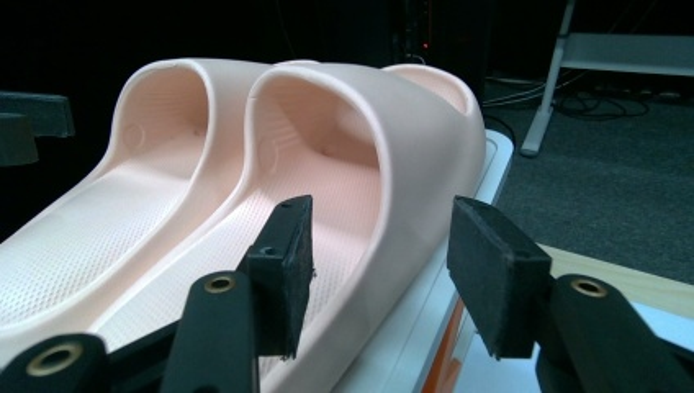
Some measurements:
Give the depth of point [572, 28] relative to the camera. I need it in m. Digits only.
1.514

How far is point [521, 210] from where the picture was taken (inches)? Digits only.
51.8

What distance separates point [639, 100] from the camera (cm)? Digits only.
173.5

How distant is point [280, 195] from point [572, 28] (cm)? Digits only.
182.3

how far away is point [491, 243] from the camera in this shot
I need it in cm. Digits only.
7.6

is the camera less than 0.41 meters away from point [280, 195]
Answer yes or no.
Yes

